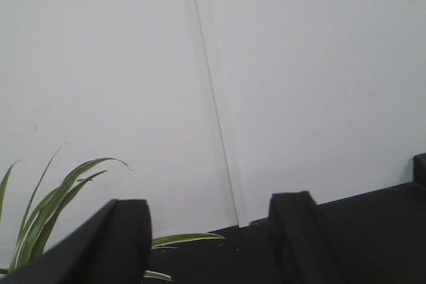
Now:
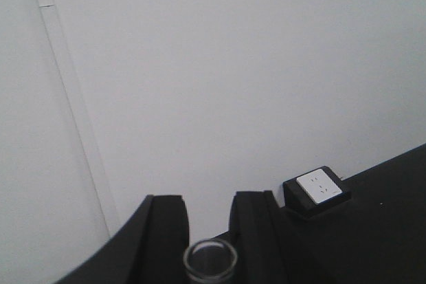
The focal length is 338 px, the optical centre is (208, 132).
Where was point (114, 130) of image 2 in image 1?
[243, 86]
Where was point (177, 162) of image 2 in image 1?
[300, 123]
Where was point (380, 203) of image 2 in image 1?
out of view
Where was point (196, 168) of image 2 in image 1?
[319, 130]
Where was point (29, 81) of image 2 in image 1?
[175, 36]
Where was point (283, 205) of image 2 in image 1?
[410, 180]
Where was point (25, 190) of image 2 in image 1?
[165, 134]
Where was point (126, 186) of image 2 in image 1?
[249, 140]
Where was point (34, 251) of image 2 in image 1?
[168, 188]
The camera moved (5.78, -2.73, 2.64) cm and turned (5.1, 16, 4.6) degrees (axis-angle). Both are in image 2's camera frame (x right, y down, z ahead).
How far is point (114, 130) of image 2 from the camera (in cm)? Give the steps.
Same point in image 1: (243, 86)
Lens distortion: small
Without the rotation = (243, 86) rotated by (-5.1, -16, -4.6) degrees = (145, 117)
Shift in x = 145 - 114 = 31 px
Pixels from centre = 145 - 208 = -63 px
Depth = (focal length * move right - pixels from centre * move ahead) / shift = (338 * 5.78 - (-63) * 2.64) / 31 = (1953.64 - (-166.32)) / 31 = 2119.96 / 31 = 68.4 cm
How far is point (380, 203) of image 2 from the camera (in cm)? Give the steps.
Same point in image 1: out of view, so can't triangulate
Depth ≈ 84.9 cm
